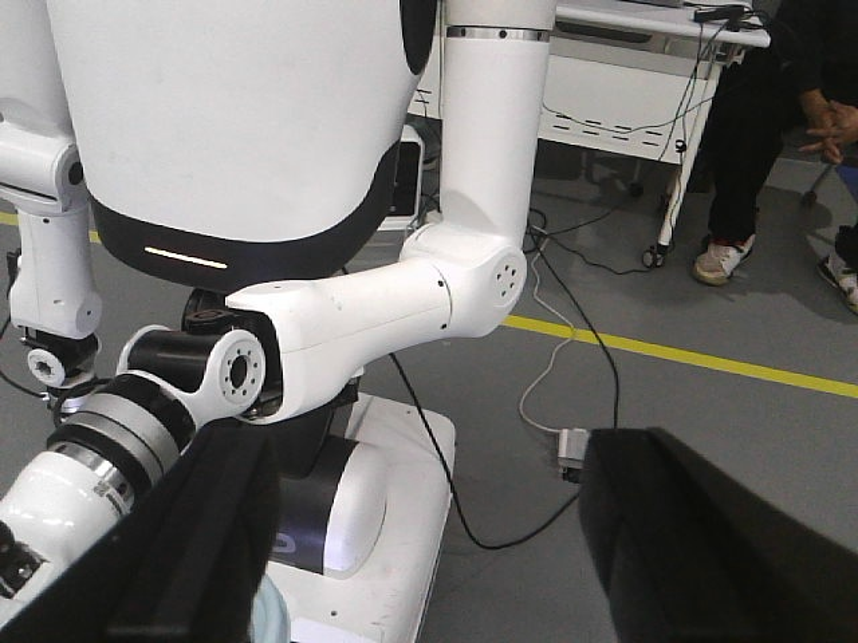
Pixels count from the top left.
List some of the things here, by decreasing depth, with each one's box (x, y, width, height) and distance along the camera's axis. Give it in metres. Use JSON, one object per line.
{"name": "white sneaker", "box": [818, 253, 40, 62], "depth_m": 2.243}
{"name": "white sneaker", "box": [692, 234, 63, 51], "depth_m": 2.182}
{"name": "white rolling desk", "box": [409, 0, 361, 267], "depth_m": 2.012}

